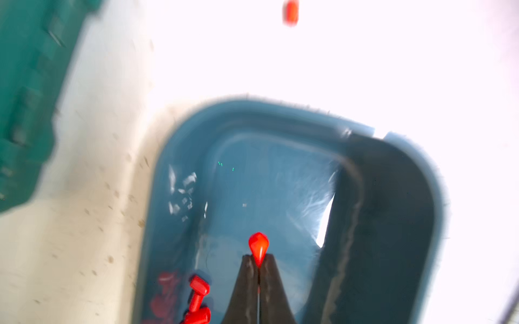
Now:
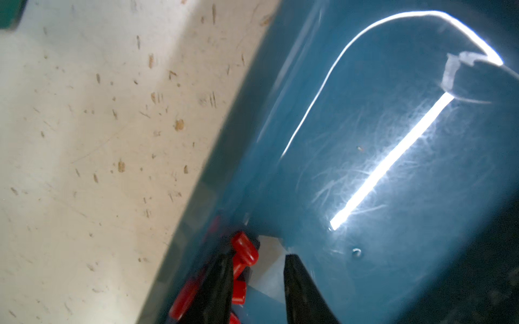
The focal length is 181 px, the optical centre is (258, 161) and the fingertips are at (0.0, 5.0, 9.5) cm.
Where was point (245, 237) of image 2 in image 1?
[198, 277]
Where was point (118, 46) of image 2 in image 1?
[96, 190]
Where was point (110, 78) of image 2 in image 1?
[94, 209]
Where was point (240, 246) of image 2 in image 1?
[194, 285]
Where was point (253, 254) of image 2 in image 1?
[207, 287]
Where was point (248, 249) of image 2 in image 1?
[202, 286]
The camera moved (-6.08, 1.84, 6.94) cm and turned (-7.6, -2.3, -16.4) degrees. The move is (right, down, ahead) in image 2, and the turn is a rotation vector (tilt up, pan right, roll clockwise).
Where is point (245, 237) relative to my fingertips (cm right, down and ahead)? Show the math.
In image 1: (198, 277)
Lens distortion: small
Corrected for the turn = (198, 277) rotated by (7.6, 2.3, 16.4) degrees = (185, 226)
Parallax in x = 185 − 245 = -60 px
Pixels from centre = 185 − 258 = -73 px
Depth = (focal length × move right − pixels from centre × move ahead) ÷ parallax = (181 × (-6.08) − (-73) × 6.94) ÷ (-60) = (-1100.48 − (-506.62)) ÷ (-60) = -593.86 ÷ (-60) = 9.9 cm
Right of the camera ≈ -0.7 cm
Down from the camera ≈ 3.9 cm
From the fingertips = (right, down, depth) − fingertips = (-0.7, 3.9, 9.9) − (0.0, 5.0, 9.5) = (-0.7, -1.1, 0.4) cm
Between the fingers? maybe
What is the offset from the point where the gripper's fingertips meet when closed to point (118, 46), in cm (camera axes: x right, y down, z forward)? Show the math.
In image 1: (96, 190)
Lens distortion: small, but non-square pixels can throw off triangulation
Depth ≈ 9.2 cm
Right of the camera ≈ -7.1 cm
Down from the camera ≈ -5.5 cm
From the fingertips = (right, down, depth) − fingertips = (-7.1, -5.5, 9.2) − (0.0, 5.0, 9.5) = (-7.1, -10.5, -0.3) cm
Between the fingers? no
